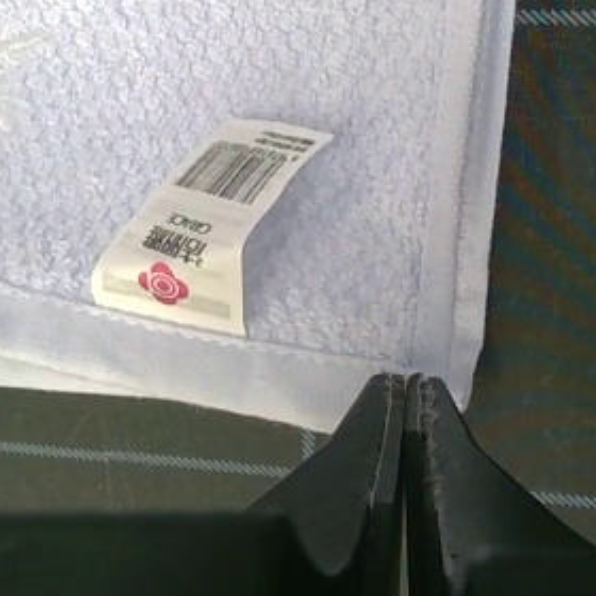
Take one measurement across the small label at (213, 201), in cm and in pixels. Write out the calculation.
True size ≈ 4.9 cm
Edges: (161, 321), (249, 120)
Size in the image = √((249 − 161)² + (321 − 120)²) = 219 px
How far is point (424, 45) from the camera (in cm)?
17.4
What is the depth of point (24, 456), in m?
0.221
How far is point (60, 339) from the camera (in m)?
0.197
